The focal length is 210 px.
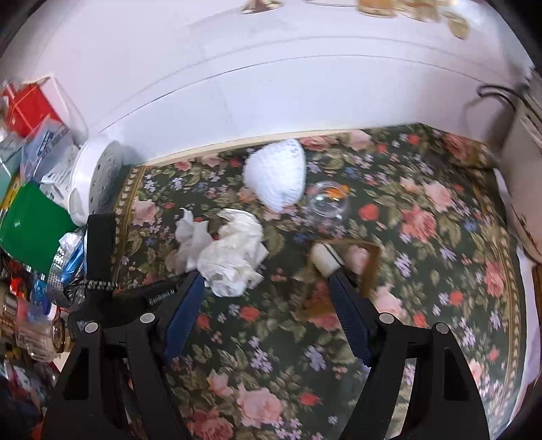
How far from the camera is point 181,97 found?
0.906ft

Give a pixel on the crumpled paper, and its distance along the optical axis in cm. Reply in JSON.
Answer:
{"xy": [234, 257], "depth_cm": 21.4}

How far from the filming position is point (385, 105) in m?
0.239

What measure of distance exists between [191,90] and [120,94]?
0.510ft

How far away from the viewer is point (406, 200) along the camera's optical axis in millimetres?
245

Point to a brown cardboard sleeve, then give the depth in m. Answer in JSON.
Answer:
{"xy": [370, 266], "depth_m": 0.184}

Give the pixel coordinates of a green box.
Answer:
(34, 223)

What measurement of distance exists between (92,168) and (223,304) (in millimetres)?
301

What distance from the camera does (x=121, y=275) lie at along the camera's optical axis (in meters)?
0.299

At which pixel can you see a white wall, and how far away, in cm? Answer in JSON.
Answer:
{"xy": [271, 85], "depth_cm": 25.1}

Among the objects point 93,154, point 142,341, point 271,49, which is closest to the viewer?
point 142,341

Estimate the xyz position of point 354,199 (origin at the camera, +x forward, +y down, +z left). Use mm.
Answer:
(268, -33, -123)

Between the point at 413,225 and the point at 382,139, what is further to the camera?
the point at 382,139

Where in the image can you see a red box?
(27,108)

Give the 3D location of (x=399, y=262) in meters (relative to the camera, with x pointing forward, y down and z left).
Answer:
(0.207, 0.046, -0.159)

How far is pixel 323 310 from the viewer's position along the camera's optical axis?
20.5cm

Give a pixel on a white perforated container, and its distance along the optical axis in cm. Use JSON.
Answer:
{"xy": [98, 176], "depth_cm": 26.5}

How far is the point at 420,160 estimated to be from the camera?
27.1 cm

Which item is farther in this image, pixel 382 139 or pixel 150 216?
pixel 150 216

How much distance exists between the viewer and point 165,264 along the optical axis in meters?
0.289

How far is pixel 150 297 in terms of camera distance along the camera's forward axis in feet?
0.455

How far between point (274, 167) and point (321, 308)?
0.585ft

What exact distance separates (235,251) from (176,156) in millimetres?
276
